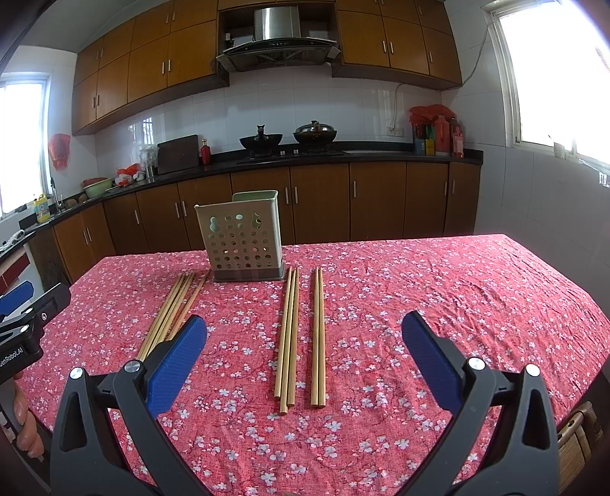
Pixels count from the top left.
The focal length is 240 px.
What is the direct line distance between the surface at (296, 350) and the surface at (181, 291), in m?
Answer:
0.25 m.
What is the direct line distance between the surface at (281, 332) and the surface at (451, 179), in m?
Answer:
1.80 m.
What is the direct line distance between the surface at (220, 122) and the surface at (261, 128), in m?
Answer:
0.57 m.
